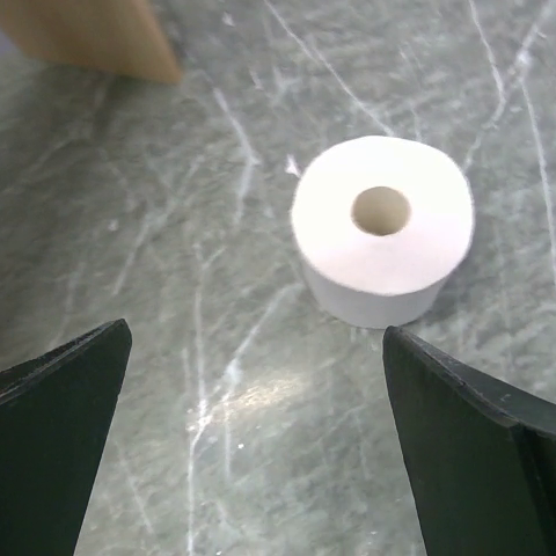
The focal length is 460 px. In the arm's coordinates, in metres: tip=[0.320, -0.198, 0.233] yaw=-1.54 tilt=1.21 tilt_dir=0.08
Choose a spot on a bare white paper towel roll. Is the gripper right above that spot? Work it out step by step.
Bare white paper towel roll: at (382, 209)
Spot straight below the gripper: (303, 393)
Offset right in the image ≈ 0.060 m
Offset up in the image ≈ 0.109 m
Image right, in the arm's axes = (cos(yaw), sin(yaw)) = (cos(-1.54), sin(-1.54)) = (0.031, -1.000)
Image up, in the arm's axes = (-sin(yaw), cos(yaw)) = (1.000, 0.031)
Move = offset right × image right + offset up × image up = 0.060 × (0.031, -1.000) + 0.109 × (1.000, 0.031) = (0.111, -0.057) m
Target = tip + move = (0.320, -0.198) + (0.111, -0.057) = (0.431, -0.255) m
Length of the move = √(0.111² + (-0.057)²) = 0.125 m
Lined up (within 0.02 m)? 0.125 ≥ 0.02, so no
